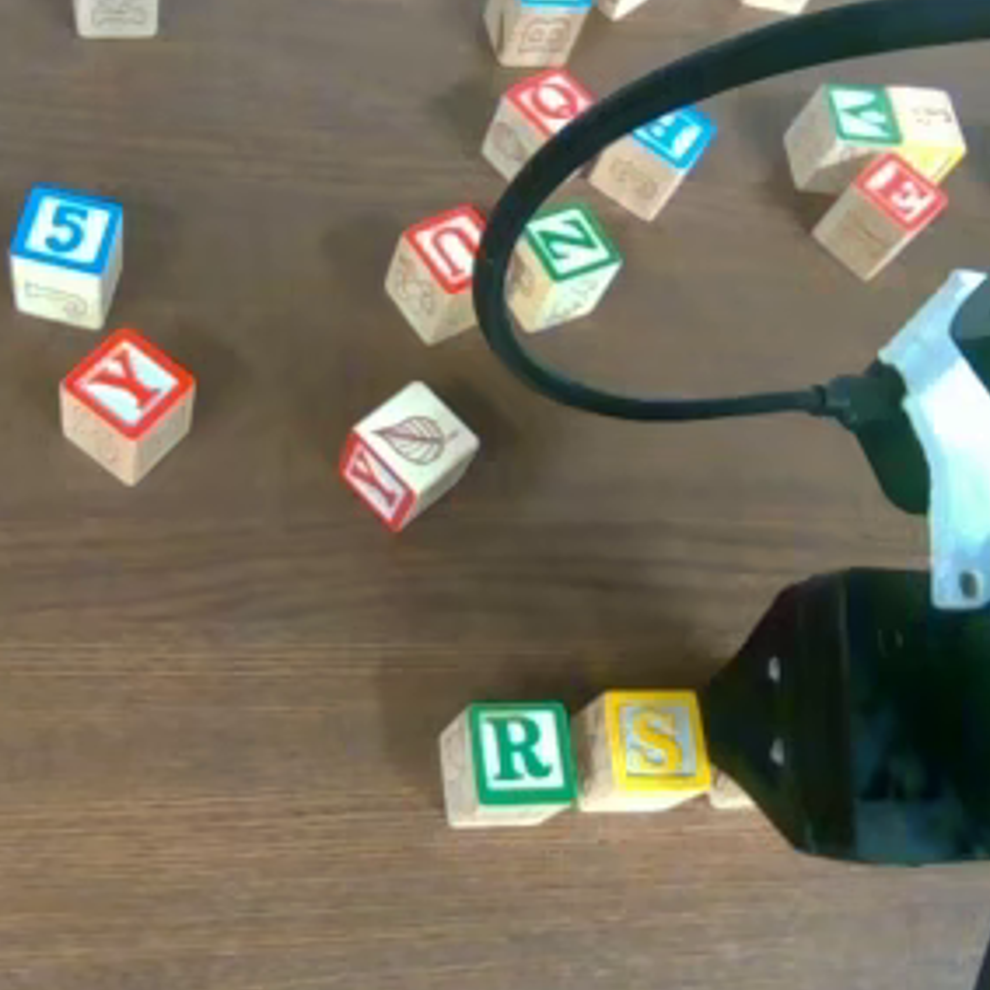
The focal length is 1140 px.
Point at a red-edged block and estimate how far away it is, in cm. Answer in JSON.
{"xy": [124, 393], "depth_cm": 34.5}
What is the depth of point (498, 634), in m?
0.371
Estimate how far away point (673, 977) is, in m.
0.339
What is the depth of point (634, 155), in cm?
43.1
